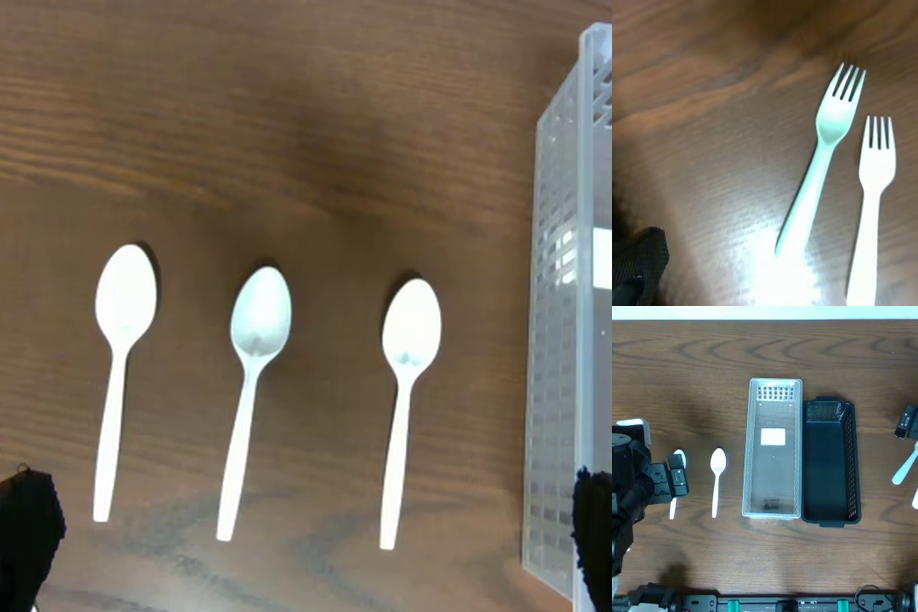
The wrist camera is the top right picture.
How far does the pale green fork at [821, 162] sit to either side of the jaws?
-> Right 2.0 centimetres
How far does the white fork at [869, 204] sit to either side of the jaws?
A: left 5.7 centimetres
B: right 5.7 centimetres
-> B: right 5.7 centimetres
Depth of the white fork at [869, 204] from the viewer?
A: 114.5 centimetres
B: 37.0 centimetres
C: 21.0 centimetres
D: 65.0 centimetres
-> C: 21.0 centimetres
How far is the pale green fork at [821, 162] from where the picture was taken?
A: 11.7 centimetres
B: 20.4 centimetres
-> B: 20.4 centimetres
